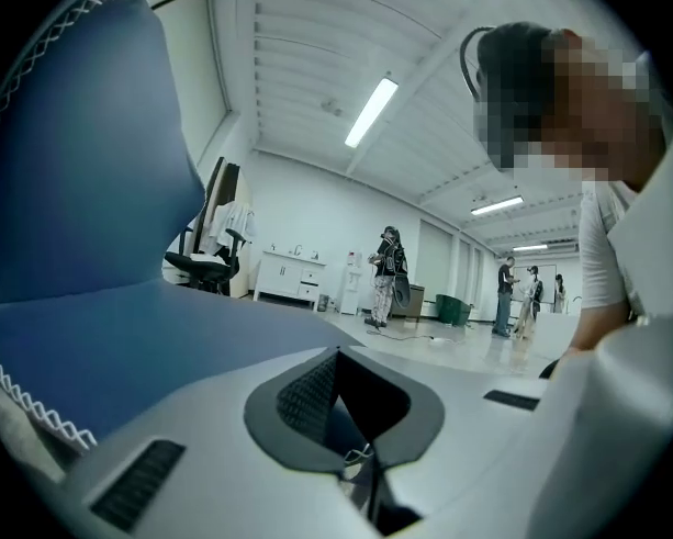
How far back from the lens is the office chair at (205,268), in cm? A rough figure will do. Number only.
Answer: 105
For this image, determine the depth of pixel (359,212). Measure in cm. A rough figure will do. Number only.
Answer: 347
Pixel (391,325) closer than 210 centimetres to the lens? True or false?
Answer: false
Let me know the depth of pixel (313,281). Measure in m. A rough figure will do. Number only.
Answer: 2.68
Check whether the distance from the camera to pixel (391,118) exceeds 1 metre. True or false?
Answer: true
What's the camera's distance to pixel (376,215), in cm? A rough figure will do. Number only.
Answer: 360
